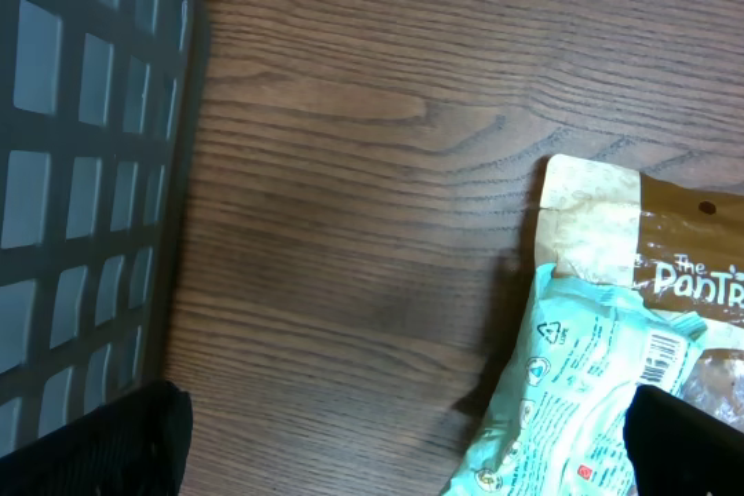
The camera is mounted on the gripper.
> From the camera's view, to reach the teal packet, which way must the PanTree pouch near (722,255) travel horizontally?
Left.
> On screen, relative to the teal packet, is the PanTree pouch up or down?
Up.
